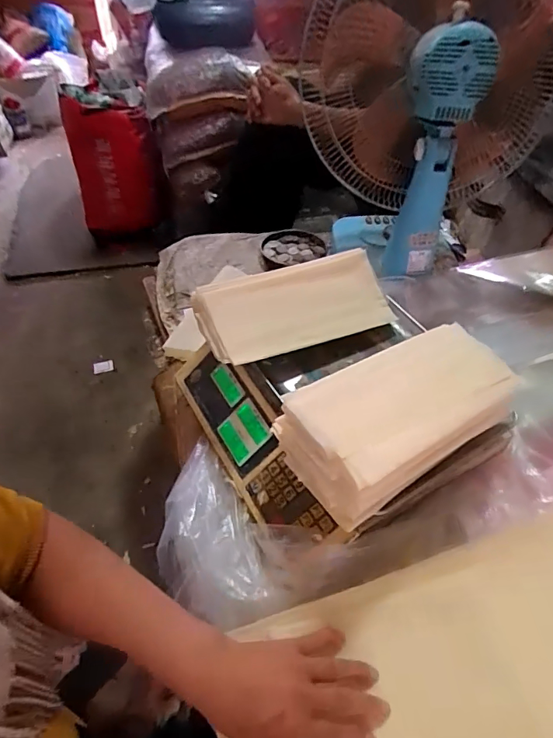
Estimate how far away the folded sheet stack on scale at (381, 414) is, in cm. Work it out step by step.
Opposite edges: (299, 479), (485, 345)
Physical size: about 24.5 cm
Apparent size = sqrt((485 - 299)^2 + (479 - 345)^2) = 229 px
Focal length: about 450 px
Distance from the camera = focal length * physical size / apparent size = 450 * 24.5 / 229 = 48.1 cm
